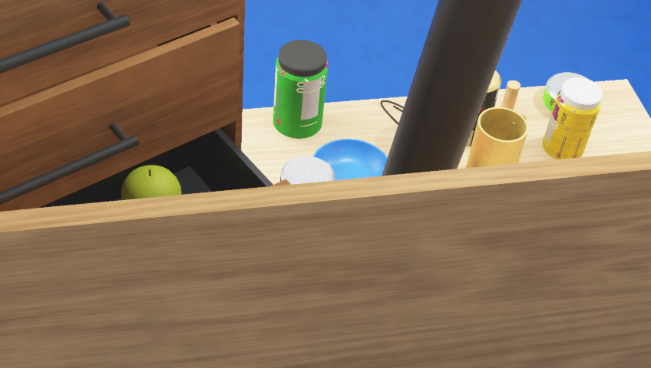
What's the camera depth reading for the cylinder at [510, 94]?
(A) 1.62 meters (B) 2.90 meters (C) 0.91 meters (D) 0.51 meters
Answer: (A) 1.62 meters
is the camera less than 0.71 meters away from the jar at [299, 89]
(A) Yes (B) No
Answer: (B) No
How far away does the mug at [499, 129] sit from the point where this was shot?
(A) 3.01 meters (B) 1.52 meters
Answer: (B) 1.52 meters
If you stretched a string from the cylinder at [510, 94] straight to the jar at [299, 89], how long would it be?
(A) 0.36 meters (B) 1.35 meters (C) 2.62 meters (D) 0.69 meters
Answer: (A) 0.36 meters
